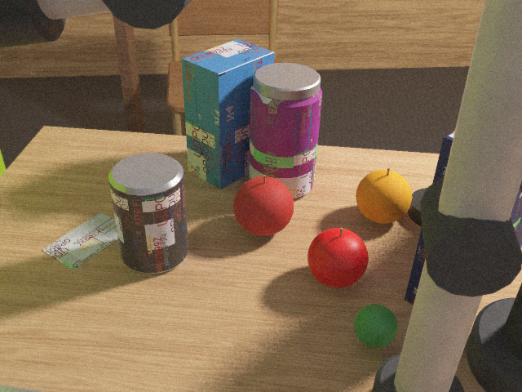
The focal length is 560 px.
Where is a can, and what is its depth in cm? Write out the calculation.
Pixel: (150, 211)
Endpoints: (143, 153), (155, 273)
Size in the image = sqrt((155 - 143)**2 + (273 - 153)**2) = 121 px
Actual size ~ 12.6 cm
Distance from the camera = focal length * actual size / size in the image = 560 * 12.6 / 121 = 58.3 cm
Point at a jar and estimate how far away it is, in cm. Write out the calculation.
Pixel: (285, 125)
Endpoints: (249, 129), (318, 131)
Size in the image = sqrt((318 - 249)**2 + (131 - 129)**2) = 69 px
Actual size ~ 8.2 cm
Distance from the camera = focal length * actual size / size in the image = 560 * 8.2 / 69 = 66.6 cm
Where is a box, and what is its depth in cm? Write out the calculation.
Pixel: (220, 109)
Endpoints: (201, 178), (232, 41)
Size in the image = sqrt((232 - 201)**2 + (178 - 41)**2) = 140 px
Actual size ~ 17.9 cm
Distance from the camera = focal length * actual size / size in the image = 560 * 17.9 / 140 = 71.6 cm
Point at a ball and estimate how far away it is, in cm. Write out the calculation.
Pixel: (375, 326)
Endpoints: (376, 304), (376, 347)
Size in the image = 347 - 304 = 43 px
Actual size ~ 3.8 cm
Distance from the camera = focal length * actual size / size in the image = 560 * 3.8 / 43 = 49.5 cm
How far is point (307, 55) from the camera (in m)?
3.27
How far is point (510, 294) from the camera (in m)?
0.59
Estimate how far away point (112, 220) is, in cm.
67.2
